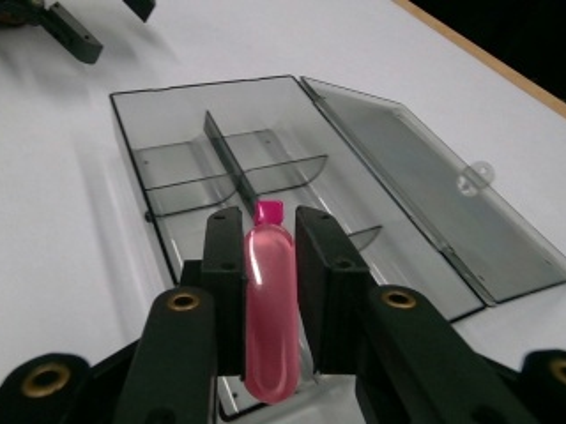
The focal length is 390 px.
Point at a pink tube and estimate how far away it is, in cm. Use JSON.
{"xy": [271, 343], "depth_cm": 8.1}
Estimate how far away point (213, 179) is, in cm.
21.6
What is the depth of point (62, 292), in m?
0.19
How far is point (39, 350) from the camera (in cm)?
17.0
